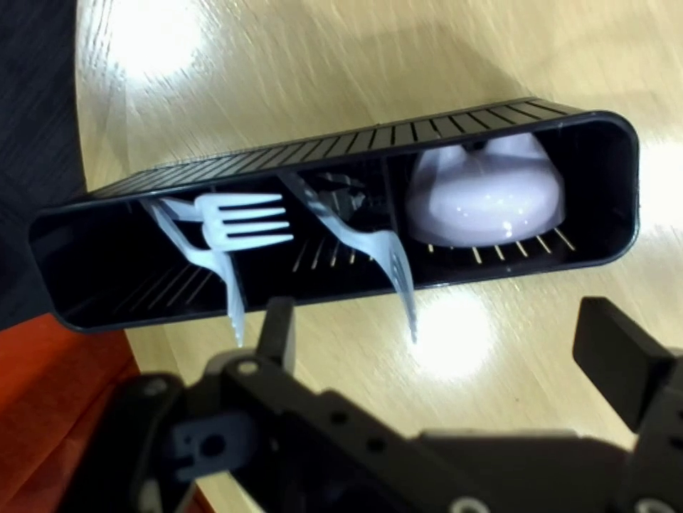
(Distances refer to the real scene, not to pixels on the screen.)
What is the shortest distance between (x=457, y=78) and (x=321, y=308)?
0.174 metres

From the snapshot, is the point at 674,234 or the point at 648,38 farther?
the point at 674,234

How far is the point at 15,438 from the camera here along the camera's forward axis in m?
0.488

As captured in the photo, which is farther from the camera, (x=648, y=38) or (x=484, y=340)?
(x=484, y=340)

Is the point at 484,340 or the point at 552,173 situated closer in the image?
the point at 552,173

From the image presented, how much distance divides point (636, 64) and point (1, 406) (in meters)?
0.585

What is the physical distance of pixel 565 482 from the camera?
0.085 meters

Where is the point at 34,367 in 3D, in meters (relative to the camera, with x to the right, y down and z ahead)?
(-0.331, 0.120, 0.560)

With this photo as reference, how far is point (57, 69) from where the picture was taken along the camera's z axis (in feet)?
2.769

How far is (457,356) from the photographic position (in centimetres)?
37.4

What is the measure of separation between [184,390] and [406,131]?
6.96 inches

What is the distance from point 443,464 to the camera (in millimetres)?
78

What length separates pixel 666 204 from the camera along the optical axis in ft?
1.042

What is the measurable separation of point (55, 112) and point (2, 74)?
0.099 m

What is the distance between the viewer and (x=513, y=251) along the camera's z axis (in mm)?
247

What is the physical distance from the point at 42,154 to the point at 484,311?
2.772 ft

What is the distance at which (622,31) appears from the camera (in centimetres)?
28.3

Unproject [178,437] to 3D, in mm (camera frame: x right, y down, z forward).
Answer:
(-32, 36, 104)

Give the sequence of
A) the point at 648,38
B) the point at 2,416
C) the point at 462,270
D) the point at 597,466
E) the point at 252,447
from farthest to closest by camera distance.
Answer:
the point at 2,416, the point at 648,38, the point at 462,270, the point at 252,447, the point at 597,466

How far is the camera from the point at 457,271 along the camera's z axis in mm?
243

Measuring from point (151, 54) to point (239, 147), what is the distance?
0.235ft

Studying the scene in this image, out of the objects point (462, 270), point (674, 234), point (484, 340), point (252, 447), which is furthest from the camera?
point (484, 340)

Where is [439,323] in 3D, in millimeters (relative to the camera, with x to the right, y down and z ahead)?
(68, 46, 364)
